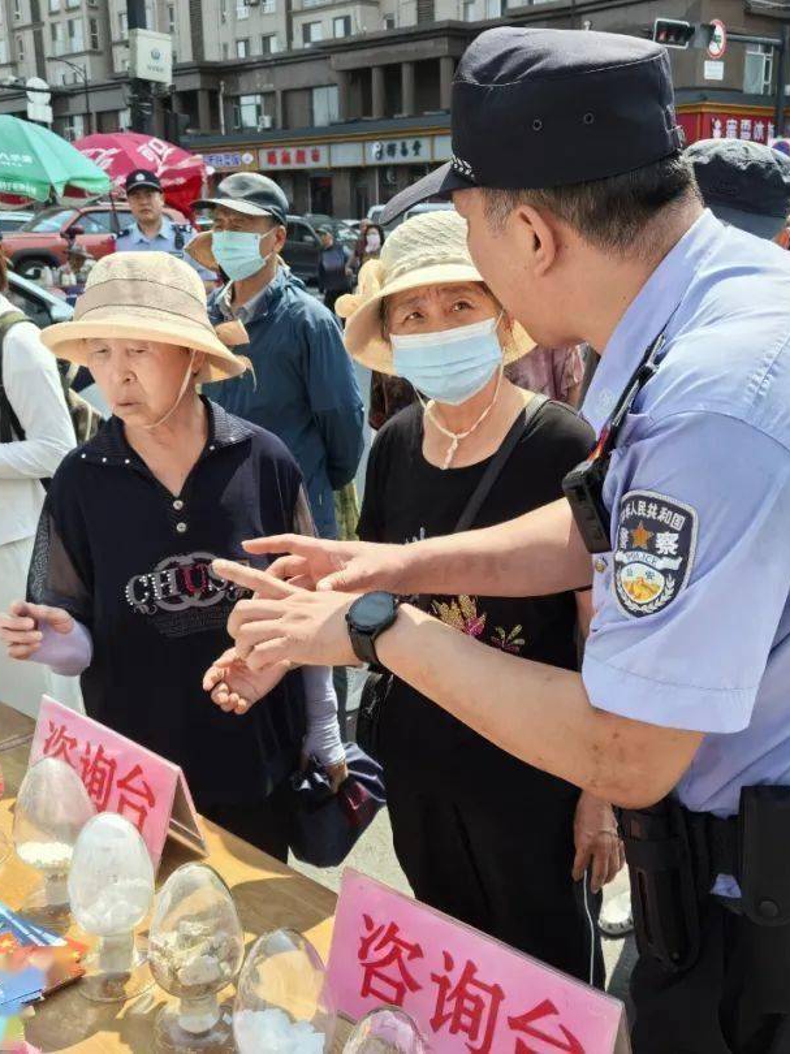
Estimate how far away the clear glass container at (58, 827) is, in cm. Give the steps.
Opposite edges: (71, 766), (26, 910)
Actual size ≈ 22.9 cm
Size in the image = √((71 - 26)² + (910 - 766)²) = 151 px
Focal length ≈ 1010 px
Depth = focal length × actual size / size in the image = 1010 × 22.9 / 151 = 153.2 cm
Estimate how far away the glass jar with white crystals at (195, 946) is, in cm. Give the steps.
Opposite edges: (195, 862), (195, 1053)
Actual size ≈ 24.2 cm
Size in the image = 1053 - 862 = 191 px
Depth = focal length × actual size / size in the image = 1010 × 24.2 / 191 = 128.0 cm
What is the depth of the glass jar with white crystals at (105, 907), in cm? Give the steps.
Opposite edges: (110, 812), (110, 1001)
Actual size ≈ 25.5 cm
Size in the image = 1001 - 812 = 189 px
Depth = focal length × actual size / size in the image = 1010 × 25.5 / 189 = 136.3 cm
